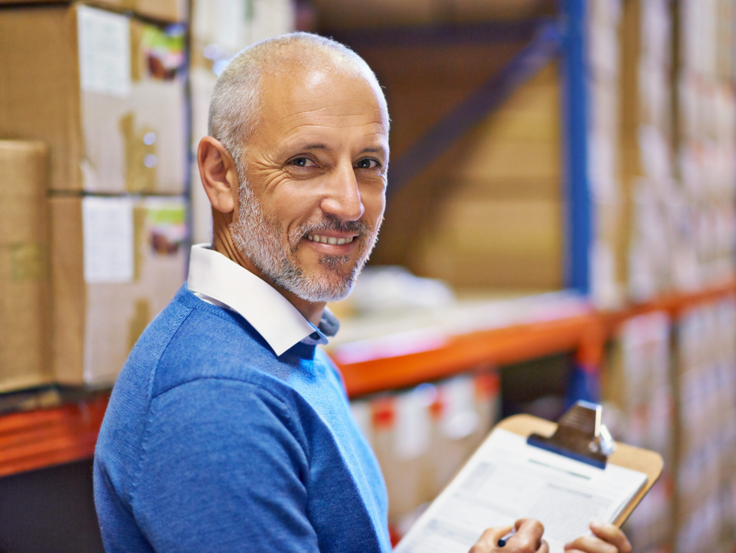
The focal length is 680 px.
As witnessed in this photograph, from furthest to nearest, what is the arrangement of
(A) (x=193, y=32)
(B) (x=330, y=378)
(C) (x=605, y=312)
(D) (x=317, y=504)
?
(C) (x=605, y=312), (A) (x=193, y=32), (B) (x=330, y=378), (D) (x=317, y=504)

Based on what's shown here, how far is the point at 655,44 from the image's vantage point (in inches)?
170

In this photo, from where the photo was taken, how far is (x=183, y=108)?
1786 mm

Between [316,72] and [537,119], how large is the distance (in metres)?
2.91

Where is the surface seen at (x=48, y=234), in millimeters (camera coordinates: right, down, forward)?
(-723, -96, 1546)

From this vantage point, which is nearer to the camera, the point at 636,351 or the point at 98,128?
the point at 98,128

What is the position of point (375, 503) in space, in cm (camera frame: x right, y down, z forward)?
(2, 44, 134)

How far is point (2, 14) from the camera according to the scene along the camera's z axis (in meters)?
1.54

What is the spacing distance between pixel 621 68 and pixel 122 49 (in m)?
3.36

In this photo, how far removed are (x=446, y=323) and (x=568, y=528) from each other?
1.61 meters

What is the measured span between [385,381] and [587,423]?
3.44ft

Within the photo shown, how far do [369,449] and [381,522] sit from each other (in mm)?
189

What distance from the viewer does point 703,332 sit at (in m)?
5.17

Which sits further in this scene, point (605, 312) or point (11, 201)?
point (605, 312)

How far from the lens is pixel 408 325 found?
2816mm

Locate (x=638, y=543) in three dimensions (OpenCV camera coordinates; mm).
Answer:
(1586, 1565, 4008)

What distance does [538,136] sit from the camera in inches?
150

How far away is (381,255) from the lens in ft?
14.6

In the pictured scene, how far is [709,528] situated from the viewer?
16.9 feet

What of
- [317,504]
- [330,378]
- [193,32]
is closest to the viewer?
[317,504]

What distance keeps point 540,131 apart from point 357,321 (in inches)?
65.6

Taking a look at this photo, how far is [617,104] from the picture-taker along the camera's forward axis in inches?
160

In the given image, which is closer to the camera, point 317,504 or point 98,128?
point 317,504
